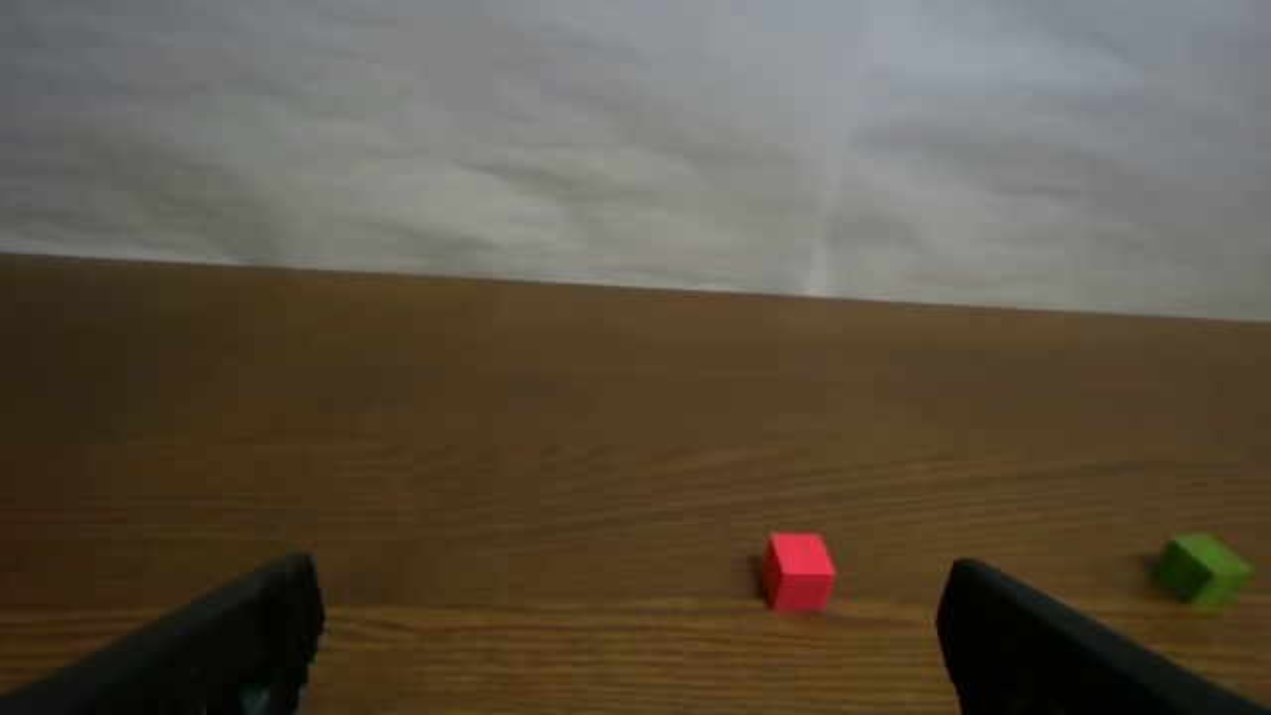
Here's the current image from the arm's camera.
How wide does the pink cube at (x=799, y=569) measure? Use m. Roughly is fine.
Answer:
0.03 metres
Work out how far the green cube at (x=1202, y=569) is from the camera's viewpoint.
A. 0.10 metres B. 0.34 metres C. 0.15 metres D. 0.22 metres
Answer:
B
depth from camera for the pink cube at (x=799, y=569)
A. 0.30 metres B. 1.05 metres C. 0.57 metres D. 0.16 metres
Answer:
A
